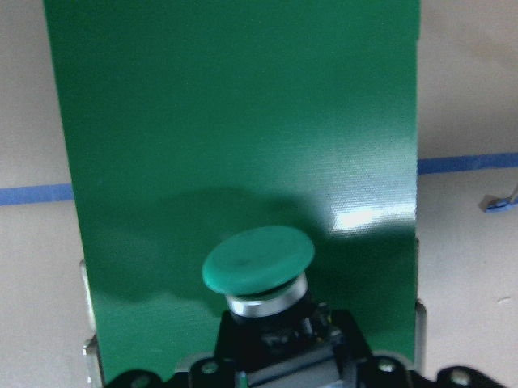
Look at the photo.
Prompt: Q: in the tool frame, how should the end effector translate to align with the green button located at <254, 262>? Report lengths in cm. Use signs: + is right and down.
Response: [-1.5, -3.4]

